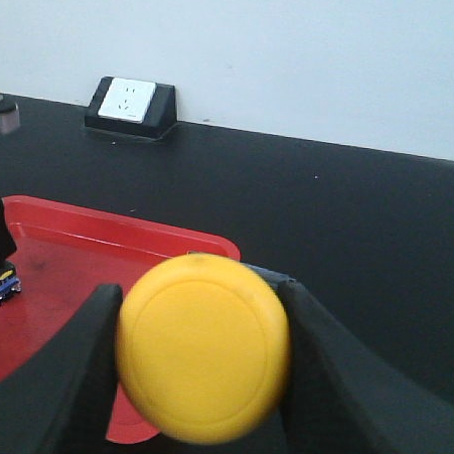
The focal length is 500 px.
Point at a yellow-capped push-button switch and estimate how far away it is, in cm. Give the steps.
Location: (202, 335)
Edge pixels: (117, 348), (289, 348)
Size in pixels = 289 - 117 = 172 px
True size ≈ 3.6 cm
Depth = focal length · true size / size in pixels = 500 · 3.6 / 172 = 10.5 cm
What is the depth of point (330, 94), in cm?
81.7
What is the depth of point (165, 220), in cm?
65.9
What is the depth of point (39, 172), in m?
0.77
